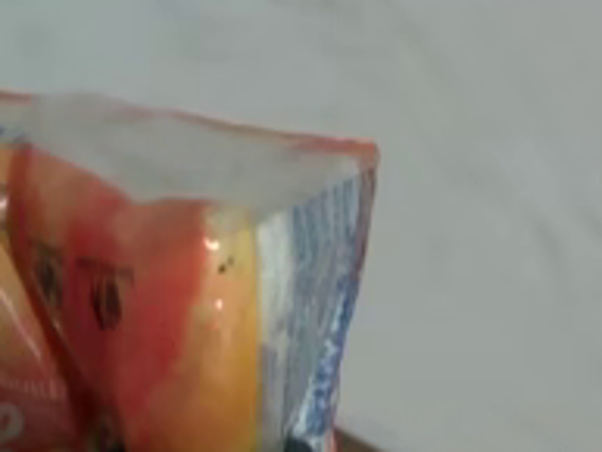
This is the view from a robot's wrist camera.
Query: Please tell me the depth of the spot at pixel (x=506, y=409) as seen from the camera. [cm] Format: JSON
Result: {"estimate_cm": 45.7}
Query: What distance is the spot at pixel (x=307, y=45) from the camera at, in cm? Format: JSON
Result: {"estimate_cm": 24.6}
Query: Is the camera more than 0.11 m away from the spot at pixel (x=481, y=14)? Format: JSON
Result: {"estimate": true}
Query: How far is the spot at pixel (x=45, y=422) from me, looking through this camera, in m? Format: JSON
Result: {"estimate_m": 0.102}
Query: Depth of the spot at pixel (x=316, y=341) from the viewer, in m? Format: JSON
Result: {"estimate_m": 0.102}
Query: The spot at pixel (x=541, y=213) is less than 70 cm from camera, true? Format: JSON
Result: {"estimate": true}
